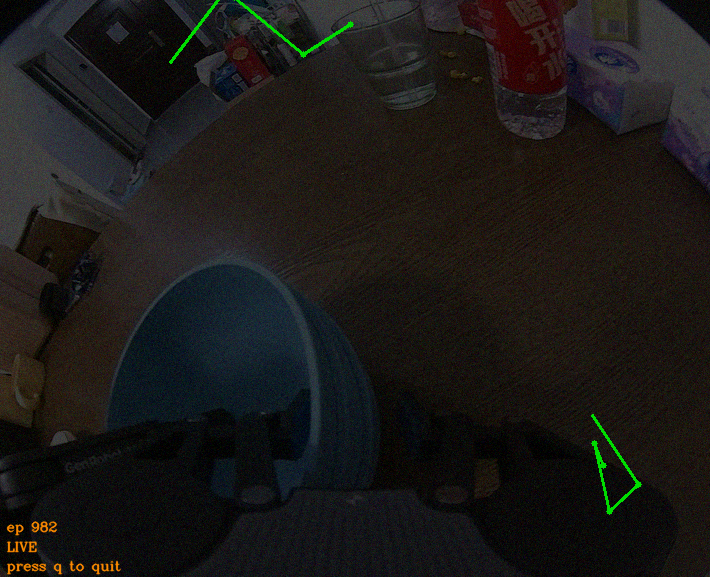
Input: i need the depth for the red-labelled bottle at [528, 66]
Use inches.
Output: About 6.1in.
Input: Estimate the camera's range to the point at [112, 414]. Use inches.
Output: The point at [112, 414] sits about 5.7in away.
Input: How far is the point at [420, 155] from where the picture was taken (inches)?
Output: Roughly 10.1in from the viewpoint.
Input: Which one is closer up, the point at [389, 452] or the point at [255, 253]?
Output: It looks like the point at [389, 452] is nearer.
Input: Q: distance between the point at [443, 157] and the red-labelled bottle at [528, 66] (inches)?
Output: About 4.3in.
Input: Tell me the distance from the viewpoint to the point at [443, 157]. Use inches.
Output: Approximately 9.7in.
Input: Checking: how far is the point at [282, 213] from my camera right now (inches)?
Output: The point at [282, 213] sits about 11.5in away.
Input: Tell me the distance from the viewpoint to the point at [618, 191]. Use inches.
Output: 6.9in.
